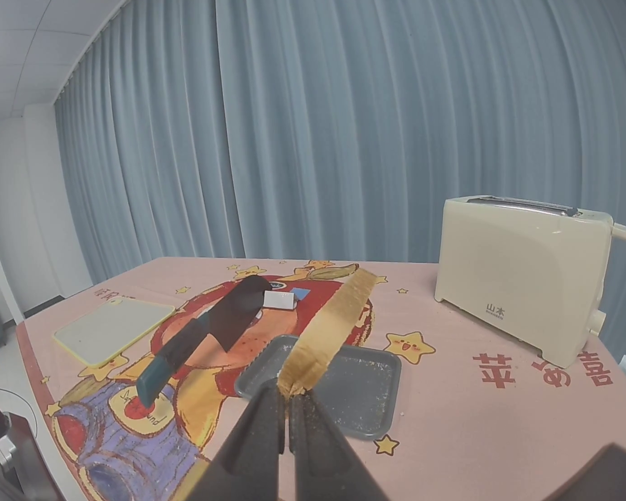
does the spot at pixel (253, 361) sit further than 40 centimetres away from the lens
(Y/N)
N.
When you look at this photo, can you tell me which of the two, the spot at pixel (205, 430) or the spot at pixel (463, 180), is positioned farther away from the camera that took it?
spot at pixel (463, 180)
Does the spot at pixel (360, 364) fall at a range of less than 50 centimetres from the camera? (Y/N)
Y.
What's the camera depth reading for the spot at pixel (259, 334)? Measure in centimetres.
30.9
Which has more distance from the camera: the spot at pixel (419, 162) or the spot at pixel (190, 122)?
spot at pixel (190, 122)
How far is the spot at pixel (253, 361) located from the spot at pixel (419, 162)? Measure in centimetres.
91.3
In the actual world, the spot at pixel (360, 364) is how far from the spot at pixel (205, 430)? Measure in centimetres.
17.0
